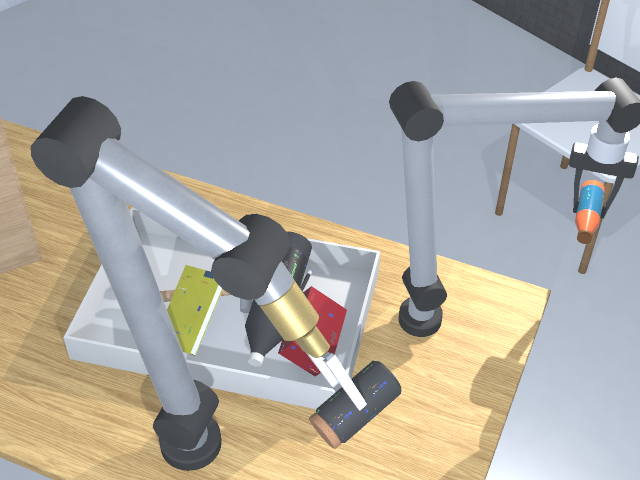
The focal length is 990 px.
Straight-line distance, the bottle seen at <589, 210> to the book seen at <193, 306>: 3ft.
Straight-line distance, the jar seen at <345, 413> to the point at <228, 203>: 3ft.
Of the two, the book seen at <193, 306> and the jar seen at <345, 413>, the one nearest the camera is the jar.
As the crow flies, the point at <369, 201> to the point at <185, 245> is 5ft.
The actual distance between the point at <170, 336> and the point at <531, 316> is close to 3ft.
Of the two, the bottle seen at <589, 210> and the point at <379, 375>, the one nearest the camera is the point at <379, 375>.
